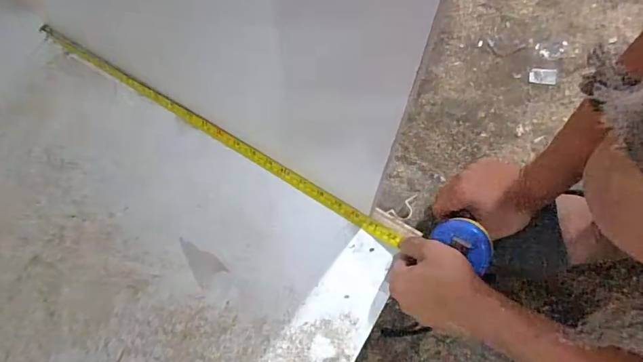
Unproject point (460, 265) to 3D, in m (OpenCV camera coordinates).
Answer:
(0.135, 0.082, 0.418)

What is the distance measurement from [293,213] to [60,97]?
36.1 centimetres

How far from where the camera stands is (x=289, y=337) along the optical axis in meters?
0.479

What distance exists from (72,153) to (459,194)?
0.491 m

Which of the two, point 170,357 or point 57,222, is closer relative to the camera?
point 170,357

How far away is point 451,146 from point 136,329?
0.465 m

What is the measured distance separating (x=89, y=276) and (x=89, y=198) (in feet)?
0.314

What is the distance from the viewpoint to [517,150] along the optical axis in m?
0.601

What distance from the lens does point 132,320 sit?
491 mm

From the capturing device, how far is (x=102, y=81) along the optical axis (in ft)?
1.969

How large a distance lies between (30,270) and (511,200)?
0.571 m

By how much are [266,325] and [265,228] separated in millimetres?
113

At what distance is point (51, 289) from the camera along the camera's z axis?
50.4 cm

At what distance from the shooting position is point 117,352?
1.568 feet

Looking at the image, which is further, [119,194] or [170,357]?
[119,194]

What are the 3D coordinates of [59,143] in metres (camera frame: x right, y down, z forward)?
(-0.341, -0.049, 0.560)

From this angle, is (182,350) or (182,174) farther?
(182,174)

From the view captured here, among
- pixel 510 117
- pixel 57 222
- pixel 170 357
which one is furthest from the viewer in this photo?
pixel 510 117

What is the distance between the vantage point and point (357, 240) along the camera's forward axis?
51.1 cm

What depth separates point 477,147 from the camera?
1.985ft

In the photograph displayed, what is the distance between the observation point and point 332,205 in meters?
0.520

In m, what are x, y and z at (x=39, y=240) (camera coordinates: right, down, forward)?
(-0.342, 0.072, 0.523)

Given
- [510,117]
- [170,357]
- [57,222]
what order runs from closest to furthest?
[170,357], [57,222], [510,117]
